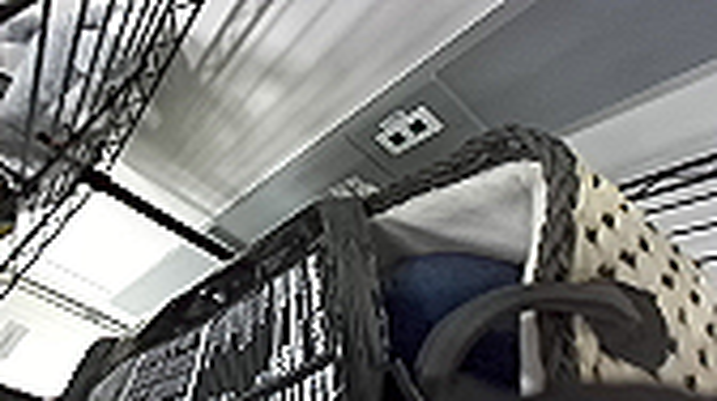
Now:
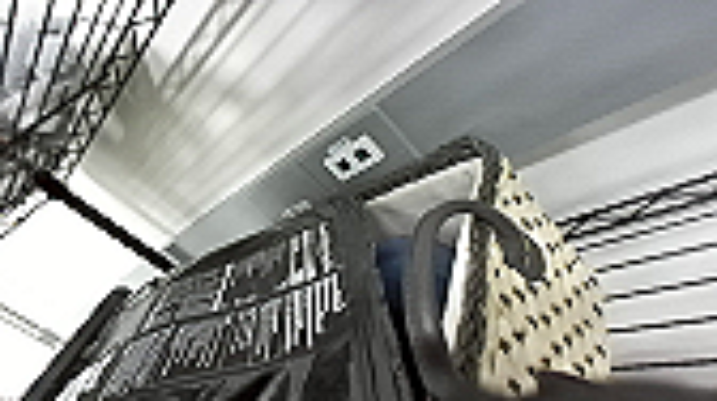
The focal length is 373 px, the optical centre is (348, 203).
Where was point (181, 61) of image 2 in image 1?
[219, 42]
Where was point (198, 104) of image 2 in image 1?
[237, 84]
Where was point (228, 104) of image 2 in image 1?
[269, 82]
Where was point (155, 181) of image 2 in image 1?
[194, 164]
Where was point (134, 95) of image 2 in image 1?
[171, 82]
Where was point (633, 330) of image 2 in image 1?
out of view
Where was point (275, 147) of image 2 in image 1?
[321, 121]
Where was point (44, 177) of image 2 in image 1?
[88, 171]
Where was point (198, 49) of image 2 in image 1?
[236, 27]
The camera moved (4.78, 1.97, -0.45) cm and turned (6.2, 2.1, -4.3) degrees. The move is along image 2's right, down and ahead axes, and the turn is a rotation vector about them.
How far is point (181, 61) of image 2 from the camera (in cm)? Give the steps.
Same point in image 1: (219, 42)
Lens distortion: small
Without the rotation = (219, 42) rotated by (-6.2, -2.1, 4.3) degrees = (220, 77)
Shift in x = 220 - 181 = 39 px
Pixels from centre = 220 - 348 = -128 px
Depth = (focal length * move right - pixels from centre * move ahead) / shift = (373 * 4.78 - (-128) * (-0.45)) / 39 = (1782.94 - 57.6) / 39 = 1725.34 / 39 = 44.2 cm
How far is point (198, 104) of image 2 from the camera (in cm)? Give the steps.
Same point in image 1: (237, 84)
Lens distortion: small
Without the rotation = (237, 84) rotated by (-6.2, -2.1, 4.3) degrees = (233, 118)
Shift in x = 233 - 198 = 35 px
Pixels from centre = 233 - 348 = -115 px
Depth = (focal length * move right - pixels from centre * move ahead) / shift = (373 * 4.78 - (-115) * (-0.45)) / 35 = (1782.94 - 51.75) / 35 = 1731.19 / 35 = 49.5 cm
